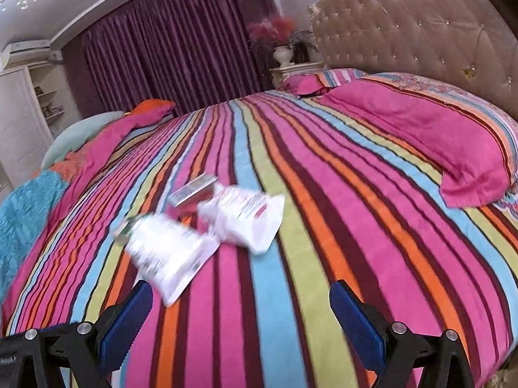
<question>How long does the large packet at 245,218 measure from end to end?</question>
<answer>The longest measurement of the large packet at 245,218 is around 4.0 in.</answer>
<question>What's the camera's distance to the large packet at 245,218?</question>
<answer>The estimated depth of the large packet at 245,218 from the camera is 9.3 in.</answer>
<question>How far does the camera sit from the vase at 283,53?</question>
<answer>As far as I can tell, the vase at 283,53 is 59.4 in from the camera.</answer>
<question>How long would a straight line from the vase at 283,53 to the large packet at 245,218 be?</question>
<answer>Measured in 3D, the distance from the vase at 283,53 to the large packet at 245,218 is 78.1 in.</answer>
